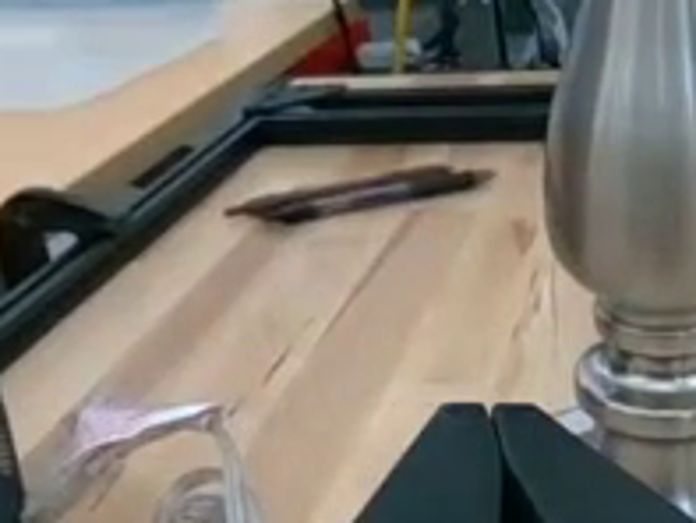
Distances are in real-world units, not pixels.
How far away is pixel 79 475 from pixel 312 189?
0.297 metres

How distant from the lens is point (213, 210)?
0.705 meters

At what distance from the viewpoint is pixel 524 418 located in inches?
3.96

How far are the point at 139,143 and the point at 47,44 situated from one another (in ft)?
0.538

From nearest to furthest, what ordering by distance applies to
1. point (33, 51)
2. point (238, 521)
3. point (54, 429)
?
point (238, 521) → point (54, 429) → point (33, 51)

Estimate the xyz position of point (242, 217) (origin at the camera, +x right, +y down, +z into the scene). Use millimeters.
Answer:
(-62, -26, 686)

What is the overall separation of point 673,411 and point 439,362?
0.211m

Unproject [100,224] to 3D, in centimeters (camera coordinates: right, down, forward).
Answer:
(-13.5, -2.0, 63.3)

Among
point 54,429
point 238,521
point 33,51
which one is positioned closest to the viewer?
point 238,521

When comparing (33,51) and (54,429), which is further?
(33,51)

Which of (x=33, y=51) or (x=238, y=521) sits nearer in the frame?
(x=238, y=521)

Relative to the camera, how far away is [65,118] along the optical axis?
90.1 centimetres

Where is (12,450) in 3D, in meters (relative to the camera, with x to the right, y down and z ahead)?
(-0.119, 0.067, 0.413)

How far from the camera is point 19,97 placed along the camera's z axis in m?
0.942

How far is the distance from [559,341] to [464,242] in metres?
0.127

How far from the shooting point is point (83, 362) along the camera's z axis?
0.532 meters

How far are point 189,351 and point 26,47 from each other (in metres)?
0.490

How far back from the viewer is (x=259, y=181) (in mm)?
750

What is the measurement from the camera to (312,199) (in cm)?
68.3

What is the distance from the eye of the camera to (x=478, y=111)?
0.786 m

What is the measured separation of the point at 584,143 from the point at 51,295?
37.1cm

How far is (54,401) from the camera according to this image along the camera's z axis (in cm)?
49.8
